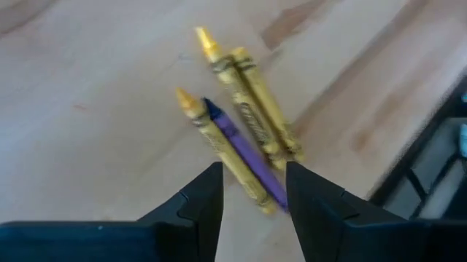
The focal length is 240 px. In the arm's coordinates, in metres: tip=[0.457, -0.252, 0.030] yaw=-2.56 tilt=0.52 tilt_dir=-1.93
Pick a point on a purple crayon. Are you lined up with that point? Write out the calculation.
Purple crayon: pixel (250, 156)
Going straight down, the gripper lands at: (233, 164)
Offset right in the image ≈ 0.011 m
Offset up in the image ≈ 0.004 m
Image right, in the arm's axes = (cos(yaw), sin(yaw)) = (cos(-2.56), sin(-2.56)) = (-0.836, -0.549)
Image up, in the arm's axes = (-sin(yaw), cos(yaw)) = (0.549, -0.836)
Move = offset right * image right + offset up * image up = 0.011 * (-0.836, -0.549) + 0.004 * (0.549, -0.836) = (-0.007, -0.009) m
Goal = tip + move = (0.457, -0.252) + (-0.007, -0.009) = (0.450, -0.261) m
Distance to move = sqrt((-0.007)^2 + (-0.009)^2) = 0.011 m
Lined up (within 0.02 m)? 0.011 < 0.02, so yes
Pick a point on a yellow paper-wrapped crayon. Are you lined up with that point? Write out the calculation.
Yellow paper-wrapped crayon: pixel (221, 62)
Going straight down, the gripper lands at: (233, 164)
Offset right in the image ≈ -0.008 m
Offset up in the image ≈ 0.055 m
Image right, in the arm's axes = (cos(yaw), sin(yaw)) = (cos(-2.56), sin(-2.56)) = (-0.836, -0.549)
Image up, in the arm's axes = (-sin(yaw), cos(yaw)) = (0.549, -0.836)
Move = offset right * image right + offset up * image up = -0.008 * (-0.836, -0.549) + 0.055 * (0.549, -0.836) = (0.037, -0.042) m
Goal = tip + move = (0.457, -0.252) + (0.037, -0.042) = (0.494, -0.294) m
Distance to move = sqrt(0.037^2 + (-0.042)^2) = 0.056 m
Lined up (within 0.02 m)? 0.056 >= 0.02, so no
